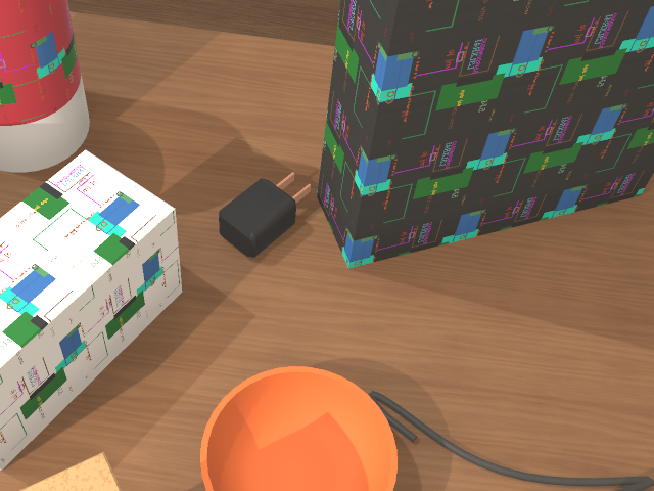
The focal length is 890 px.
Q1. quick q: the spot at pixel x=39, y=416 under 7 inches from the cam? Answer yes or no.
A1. No.

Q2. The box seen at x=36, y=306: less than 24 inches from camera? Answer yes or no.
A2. Yes.

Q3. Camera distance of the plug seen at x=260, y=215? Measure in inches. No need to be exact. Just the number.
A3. 19

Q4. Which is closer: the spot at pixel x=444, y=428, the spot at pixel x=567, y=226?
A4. spot at pixel x=444, y=428

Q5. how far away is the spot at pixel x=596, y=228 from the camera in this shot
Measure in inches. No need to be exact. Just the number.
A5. 21

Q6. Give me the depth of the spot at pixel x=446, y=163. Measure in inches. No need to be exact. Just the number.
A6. 18

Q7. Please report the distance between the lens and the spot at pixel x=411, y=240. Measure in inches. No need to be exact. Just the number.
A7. 20

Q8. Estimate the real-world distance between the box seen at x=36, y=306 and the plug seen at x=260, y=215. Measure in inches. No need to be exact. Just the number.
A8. 6

